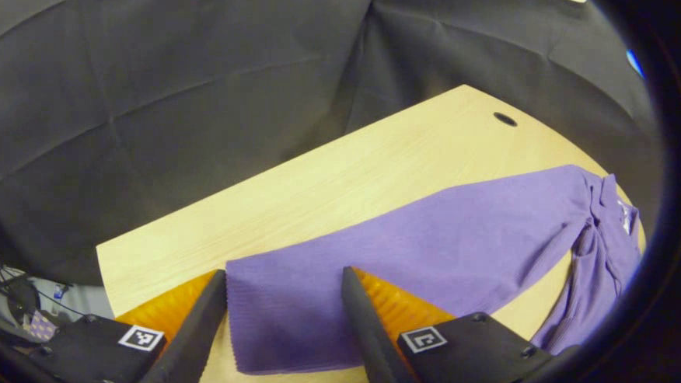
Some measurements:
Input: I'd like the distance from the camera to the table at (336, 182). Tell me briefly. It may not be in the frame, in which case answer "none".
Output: Roughly 230 mm from the viewpoint.
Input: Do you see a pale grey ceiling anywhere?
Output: no
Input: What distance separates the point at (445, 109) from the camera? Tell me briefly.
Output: I'd say 402 mm.
